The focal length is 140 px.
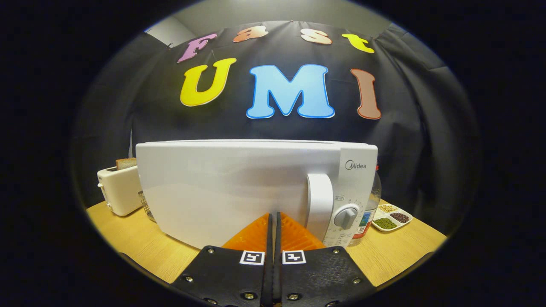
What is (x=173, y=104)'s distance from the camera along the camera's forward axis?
0.510 meters

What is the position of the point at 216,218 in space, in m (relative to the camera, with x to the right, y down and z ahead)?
(-0.075, 0.085, 0.147)

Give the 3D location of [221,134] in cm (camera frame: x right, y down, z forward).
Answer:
(-22.4, -11.3, 52.4)

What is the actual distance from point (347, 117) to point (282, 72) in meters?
0.340

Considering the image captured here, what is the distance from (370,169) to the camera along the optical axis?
15.0cm

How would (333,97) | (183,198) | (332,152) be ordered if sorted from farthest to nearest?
(333,97) → (183,198) → (332,152)

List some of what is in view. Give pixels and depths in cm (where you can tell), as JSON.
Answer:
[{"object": "closed microwave door", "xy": [226, 187], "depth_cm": 13.9}, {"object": "handle", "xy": [320, 200]}]

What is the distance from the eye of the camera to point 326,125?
1.601ft

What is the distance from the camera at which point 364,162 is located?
149mm

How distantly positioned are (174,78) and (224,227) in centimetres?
89.6

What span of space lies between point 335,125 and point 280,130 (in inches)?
8.31

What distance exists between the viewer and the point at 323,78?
0.460m

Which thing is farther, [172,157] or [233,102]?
[233,102]

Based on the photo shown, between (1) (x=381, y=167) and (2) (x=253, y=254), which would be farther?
(1) (x=381, y=167)

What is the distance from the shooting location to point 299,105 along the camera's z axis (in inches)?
18.94

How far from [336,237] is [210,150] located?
0.753 feet

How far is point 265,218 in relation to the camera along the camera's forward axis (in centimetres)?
12.7

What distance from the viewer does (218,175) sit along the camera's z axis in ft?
0.450
